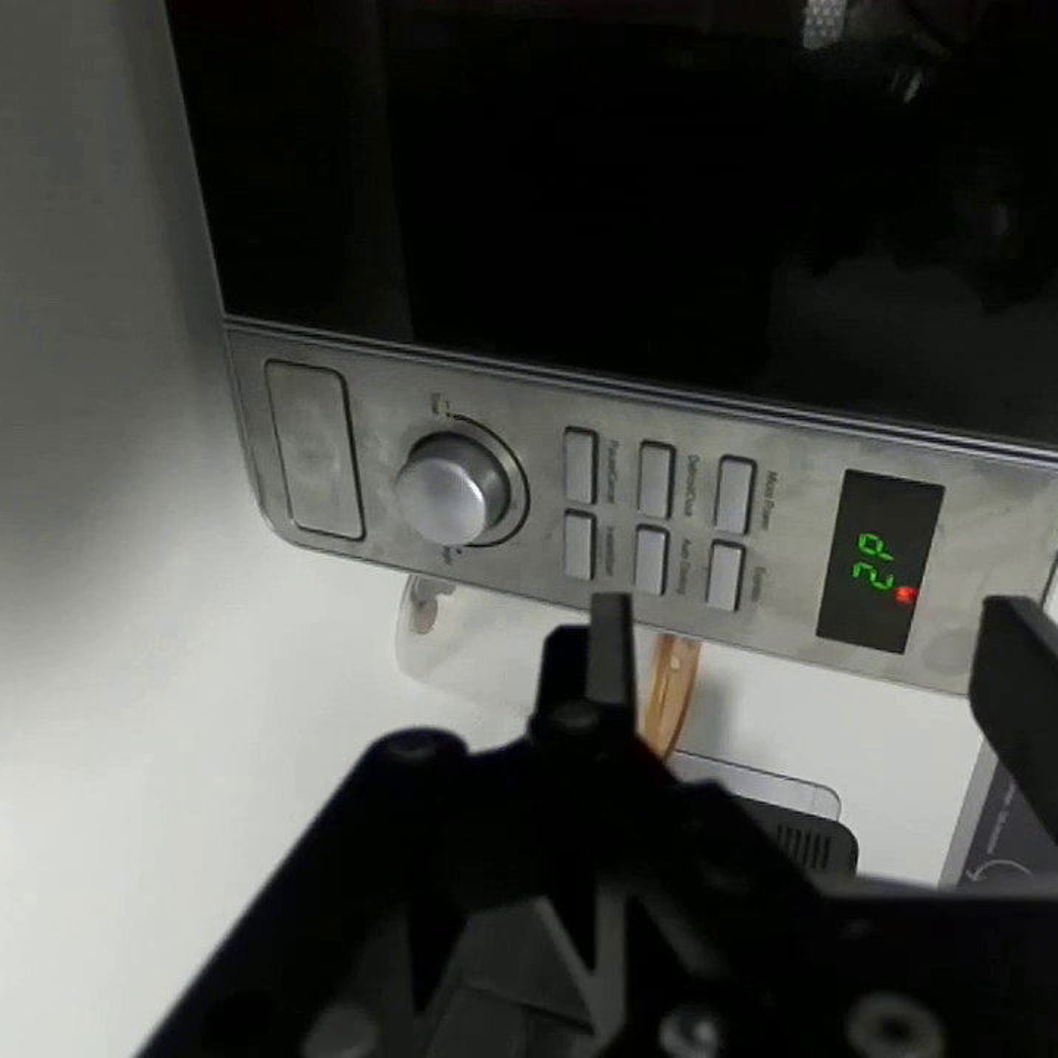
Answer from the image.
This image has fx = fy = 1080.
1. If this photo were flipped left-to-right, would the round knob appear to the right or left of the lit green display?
right
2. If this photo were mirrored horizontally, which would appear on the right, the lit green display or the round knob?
the round knob
